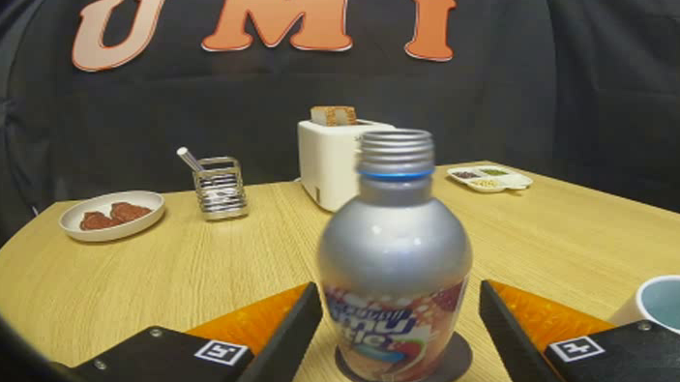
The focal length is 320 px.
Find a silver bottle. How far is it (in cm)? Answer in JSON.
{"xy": [395, 263], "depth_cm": 11.3}
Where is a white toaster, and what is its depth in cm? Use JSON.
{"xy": [335, 161], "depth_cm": 41.2}
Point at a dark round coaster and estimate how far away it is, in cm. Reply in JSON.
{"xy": [455, 369], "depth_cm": 16.3}
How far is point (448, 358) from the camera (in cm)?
17.3
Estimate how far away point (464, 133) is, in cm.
71.7
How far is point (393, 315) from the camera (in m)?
0.118
